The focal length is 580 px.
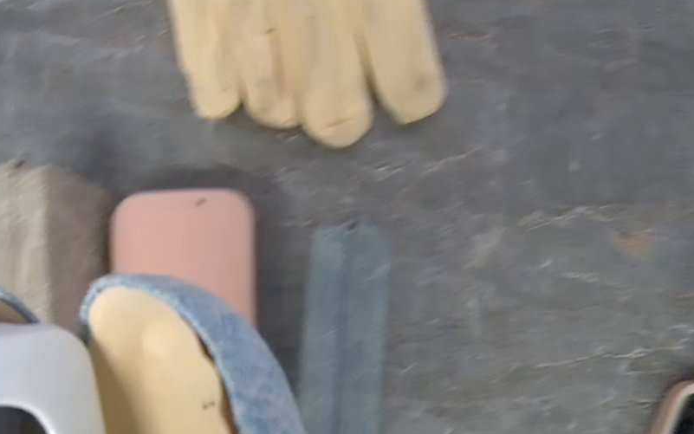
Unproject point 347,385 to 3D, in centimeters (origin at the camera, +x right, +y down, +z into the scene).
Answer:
(-0.1, 6.5, 23.5)

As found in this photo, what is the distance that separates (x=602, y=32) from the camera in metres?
0.350

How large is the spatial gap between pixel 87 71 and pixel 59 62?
1.6 cm

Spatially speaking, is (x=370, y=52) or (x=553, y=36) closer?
(x=370, y=52)

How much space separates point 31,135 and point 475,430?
0.914 feet

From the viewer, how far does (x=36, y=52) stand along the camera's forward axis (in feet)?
1.046

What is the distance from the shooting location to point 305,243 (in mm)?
311

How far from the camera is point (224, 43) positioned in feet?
1.049

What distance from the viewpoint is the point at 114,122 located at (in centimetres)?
31.5

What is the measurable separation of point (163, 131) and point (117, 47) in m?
0.051

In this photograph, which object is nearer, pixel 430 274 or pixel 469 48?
pixel 430 274

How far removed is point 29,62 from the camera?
31.7 cm

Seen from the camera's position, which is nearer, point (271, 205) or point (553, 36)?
point (271, 205)

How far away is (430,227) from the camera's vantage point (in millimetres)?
319

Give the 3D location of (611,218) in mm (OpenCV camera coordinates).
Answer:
(137, 4, 330)

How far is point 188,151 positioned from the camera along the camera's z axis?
1.034ft

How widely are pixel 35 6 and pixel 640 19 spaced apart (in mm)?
328
